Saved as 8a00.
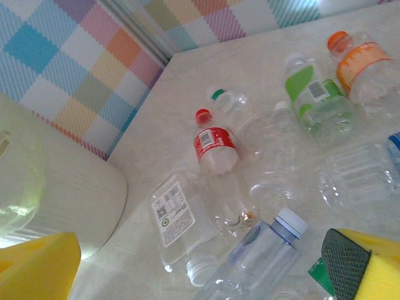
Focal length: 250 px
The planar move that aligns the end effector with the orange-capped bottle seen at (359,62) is 0.186 m to the right and 0.040 m up.
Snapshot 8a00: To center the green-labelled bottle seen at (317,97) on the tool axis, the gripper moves 0.143 m to the right and 0.001 m up.
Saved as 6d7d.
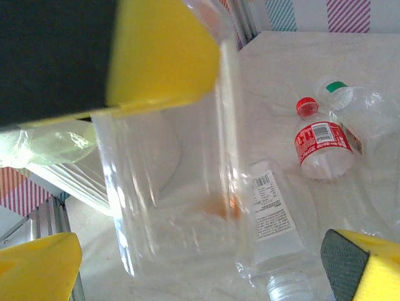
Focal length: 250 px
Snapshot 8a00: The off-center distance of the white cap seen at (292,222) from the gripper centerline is 0.102 m to the right.
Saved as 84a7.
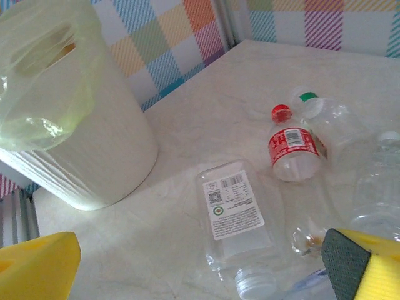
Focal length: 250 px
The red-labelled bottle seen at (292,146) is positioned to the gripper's right.
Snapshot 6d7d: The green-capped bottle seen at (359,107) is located 0.344 m from the end effector's fingertips.
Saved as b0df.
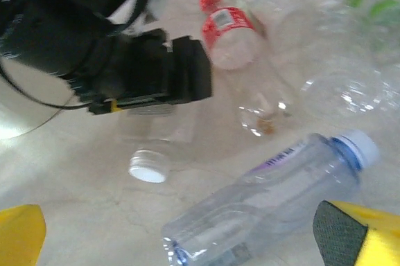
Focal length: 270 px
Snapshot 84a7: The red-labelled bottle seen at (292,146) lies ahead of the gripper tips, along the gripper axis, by 0.215 m.
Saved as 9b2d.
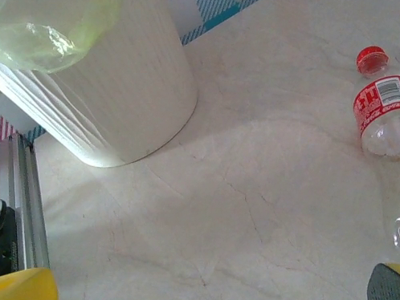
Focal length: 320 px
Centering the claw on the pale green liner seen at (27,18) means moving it 0.147 m to the left and 0.066 m up.
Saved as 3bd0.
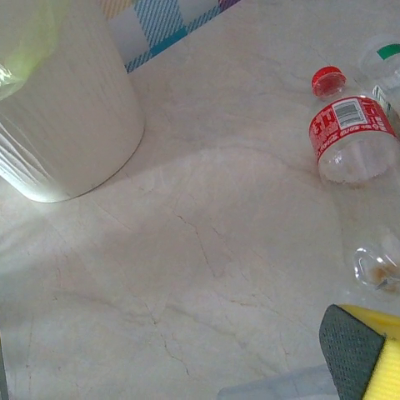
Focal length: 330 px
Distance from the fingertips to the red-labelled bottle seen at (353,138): 0.244 m.
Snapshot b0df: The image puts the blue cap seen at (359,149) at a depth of 0.214 m.
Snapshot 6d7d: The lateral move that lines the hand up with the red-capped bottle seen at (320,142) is 0.145 m to the right.
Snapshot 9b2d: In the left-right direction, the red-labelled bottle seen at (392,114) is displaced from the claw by 0.156 m to the right.
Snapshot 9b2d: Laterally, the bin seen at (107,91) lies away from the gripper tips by 0.112 m to the left.
